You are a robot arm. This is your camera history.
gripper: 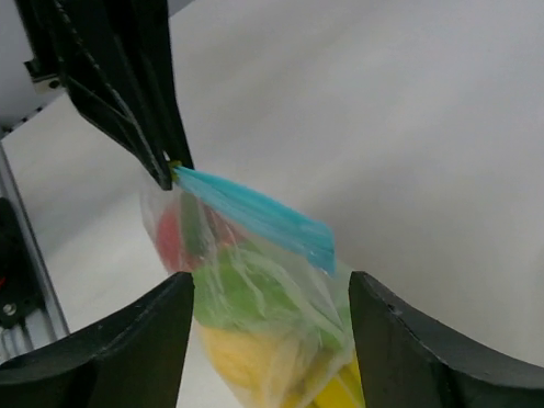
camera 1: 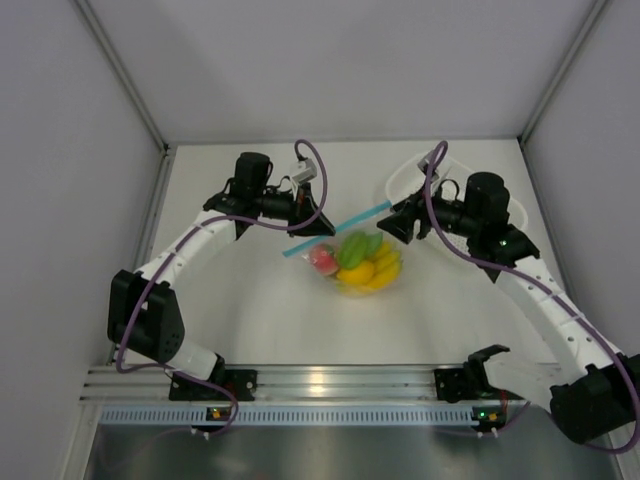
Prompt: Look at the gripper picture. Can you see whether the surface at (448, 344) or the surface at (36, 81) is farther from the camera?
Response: the surface at (36, 81)

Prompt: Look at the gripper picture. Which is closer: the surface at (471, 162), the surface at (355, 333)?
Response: the surface at (355, 333)

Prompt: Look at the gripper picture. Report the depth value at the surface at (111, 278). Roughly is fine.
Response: 51 cm

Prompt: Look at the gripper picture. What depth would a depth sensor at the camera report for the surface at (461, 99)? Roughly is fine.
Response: 48 cm

